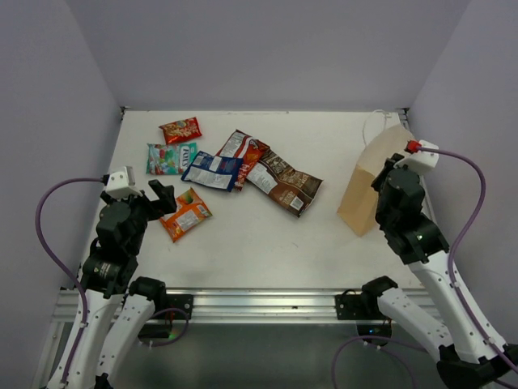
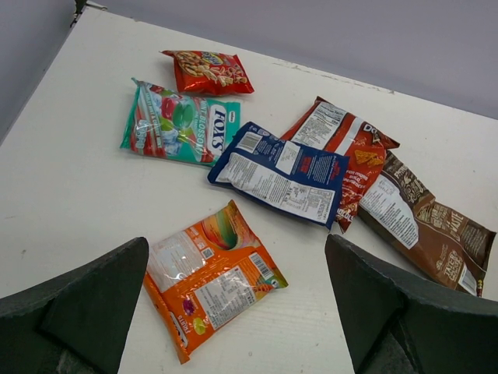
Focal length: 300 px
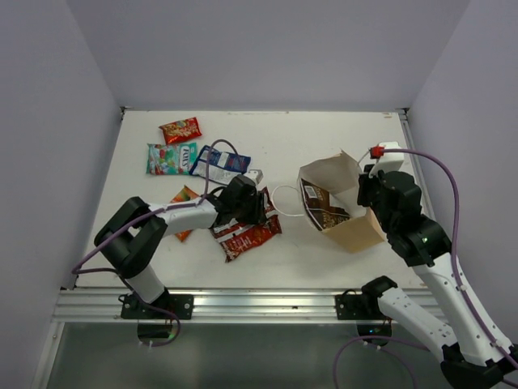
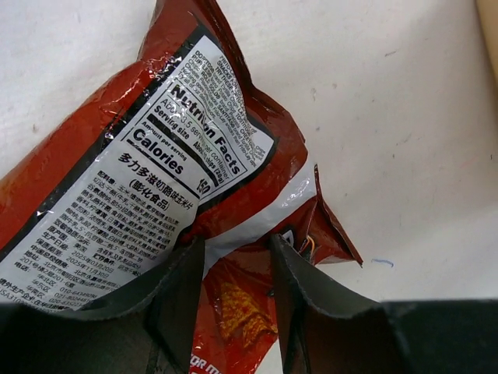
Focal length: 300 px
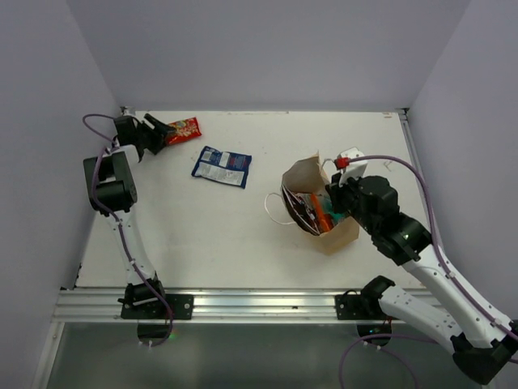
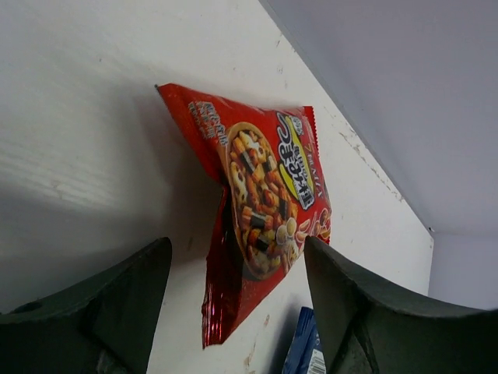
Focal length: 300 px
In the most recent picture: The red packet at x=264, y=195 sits 2.5 cm from the gripper's fingertips.
